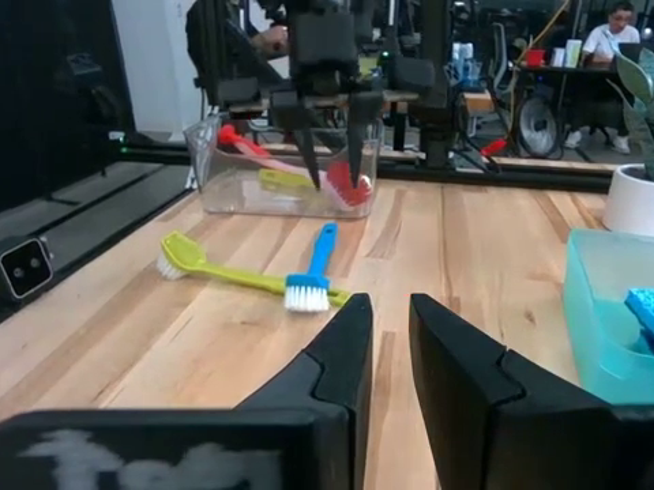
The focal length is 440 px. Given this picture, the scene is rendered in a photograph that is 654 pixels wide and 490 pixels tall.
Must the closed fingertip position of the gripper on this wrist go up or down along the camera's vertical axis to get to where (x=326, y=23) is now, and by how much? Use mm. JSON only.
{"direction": "up", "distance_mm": 188}

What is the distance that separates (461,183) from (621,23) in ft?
11.021

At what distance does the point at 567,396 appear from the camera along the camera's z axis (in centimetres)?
5.8

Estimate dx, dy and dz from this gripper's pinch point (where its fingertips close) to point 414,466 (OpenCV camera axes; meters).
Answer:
(0.034, 0.112, 0.148)

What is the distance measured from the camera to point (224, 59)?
0.718 metres

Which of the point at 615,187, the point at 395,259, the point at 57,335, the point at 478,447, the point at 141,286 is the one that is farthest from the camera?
the point at 615,187

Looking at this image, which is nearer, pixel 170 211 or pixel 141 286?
pixel 141 286

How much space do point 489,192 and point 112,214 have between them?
2712 mm

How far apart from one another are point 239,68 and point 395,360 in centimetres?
57.7

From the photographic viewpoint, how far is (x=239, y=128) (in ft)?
1.874

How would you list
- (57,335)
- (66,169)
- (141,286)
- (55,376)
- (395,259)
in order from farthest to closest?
(66,169) → (395,259) → (141,286) → (57,335) → (55,376)

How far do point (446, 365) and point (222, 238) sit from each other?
48.7 cm

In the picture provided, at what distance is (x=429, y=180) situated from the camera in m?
0.729

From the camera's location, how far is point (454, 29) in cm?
64.7

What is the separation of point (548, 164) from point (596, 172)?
8.0 centimetres

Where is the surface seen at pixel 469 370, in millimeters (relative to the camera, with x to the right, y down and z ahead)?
(22, 19, 67)

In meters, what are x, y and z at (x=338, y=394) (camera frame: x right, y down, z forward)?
(0.002, 0.021, 0.061)

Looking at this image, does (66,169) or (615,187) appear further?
(66,169)

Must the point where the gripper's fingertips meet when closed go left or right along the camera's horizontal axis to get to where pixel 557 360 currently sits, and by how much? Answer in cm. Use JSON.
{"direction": "right", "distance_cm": 16.2}

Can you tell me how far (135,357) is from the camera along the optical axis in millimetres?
348

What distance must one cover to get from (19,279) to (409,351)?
0.340 meters

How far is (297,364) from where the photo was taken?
2.79 inches

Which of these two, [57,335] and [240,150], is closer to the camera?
[57,335]

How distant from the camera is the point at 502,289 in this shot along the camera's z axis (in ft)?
1.405

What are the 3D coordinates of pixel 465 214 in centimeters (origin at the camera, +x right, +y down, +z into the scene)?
(19.1, -4.2, 60.1)

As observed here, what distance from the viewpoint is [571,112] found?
3.471 metres

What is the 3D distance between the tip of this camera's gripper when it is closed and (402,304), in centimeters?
30.5
